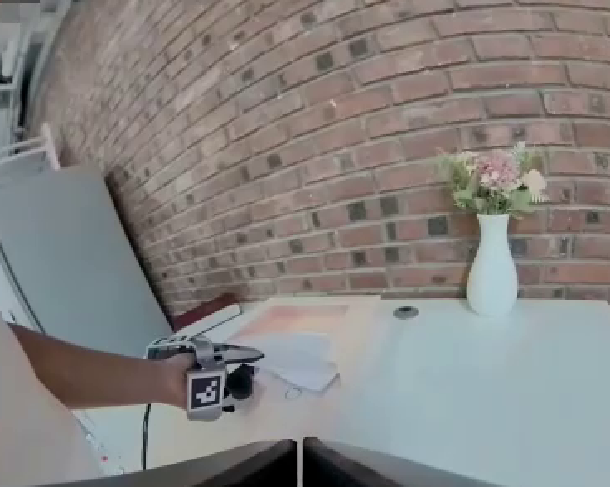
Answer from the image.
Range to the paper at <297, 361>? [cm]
49.4 centimeters
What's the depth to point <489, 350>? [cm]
38.1 centimeters
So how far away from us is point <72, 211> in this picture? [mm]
899 millimeters
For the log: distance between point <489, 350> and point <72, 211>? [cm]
151.8 centimeters
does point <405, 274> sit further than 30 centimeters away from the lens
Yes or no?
Yes
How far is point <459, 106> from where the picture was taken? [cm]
50.3 centimeters
